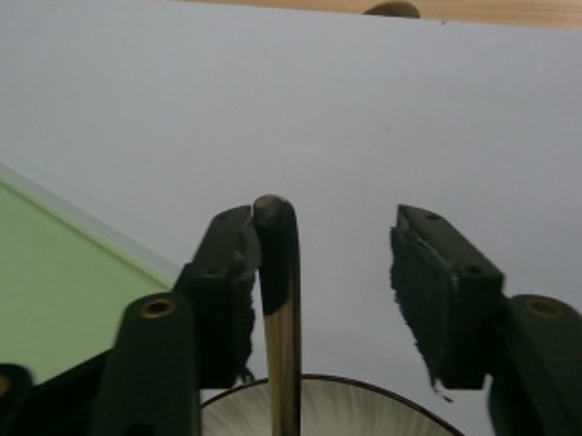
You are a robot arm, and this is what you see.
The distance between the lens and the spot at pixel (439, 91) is 0.242 metres.
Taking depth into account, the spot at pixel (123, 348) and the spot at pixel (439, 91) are 0.233 metres apart.
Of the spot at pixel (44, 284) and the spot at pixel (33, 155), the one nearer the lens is the spot at pixel (44, 284).
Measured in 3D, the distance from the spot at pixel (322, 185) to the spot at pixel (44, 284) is 0.200 metres.
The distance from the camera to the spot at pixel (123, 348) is 0.061 metres.
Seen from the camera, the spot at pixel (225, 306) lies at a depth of 0.074 metres.
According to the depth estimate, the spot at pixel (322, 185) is 0.240 metres from the camera.
